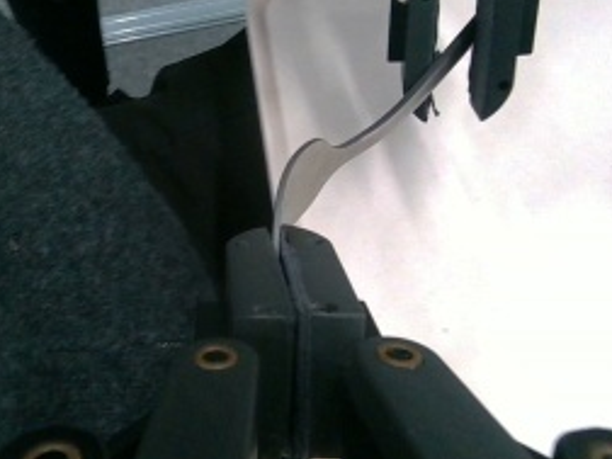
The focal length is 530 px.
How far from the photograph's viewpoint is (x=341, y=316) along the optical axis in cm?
8.1

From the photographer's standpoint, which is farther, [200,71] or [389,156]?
[200,71]

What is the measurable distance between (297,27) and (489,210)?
0.13m

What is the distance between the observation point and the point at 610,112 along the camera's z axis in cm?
23.7

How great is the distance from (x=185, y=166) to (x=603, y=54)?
0.678ft

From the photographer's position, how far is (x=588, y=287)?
0.658 feet

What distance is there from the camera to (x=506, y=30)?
6.37 inches

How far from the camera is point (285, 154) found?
23.0cm

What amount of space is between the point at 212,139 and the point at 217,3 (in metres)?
1.00

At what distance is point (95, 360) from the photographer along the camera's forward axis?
195 mm

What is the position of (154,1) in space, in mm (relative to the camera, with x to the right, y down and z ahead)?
(-352, -530, 1195)

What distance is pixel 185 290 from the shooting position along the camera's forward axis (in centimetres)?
21.7

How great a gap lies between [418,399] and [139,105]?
1.031 ft

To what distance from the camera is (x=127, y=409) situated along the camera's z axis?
18.8 cm

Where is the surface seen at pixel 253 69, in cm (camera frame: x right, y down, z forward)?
(-2.4, -7.3, 24.3)

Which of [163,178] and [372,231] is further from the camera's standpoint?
[163,178]

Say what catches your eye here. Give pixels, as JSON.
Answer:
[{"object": "thin metal utensil", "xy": [348, 149]}]

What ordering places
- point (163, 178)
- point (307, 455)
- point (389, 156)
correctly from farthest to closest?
point (163, 178), point (389, 156), point (307, 455)
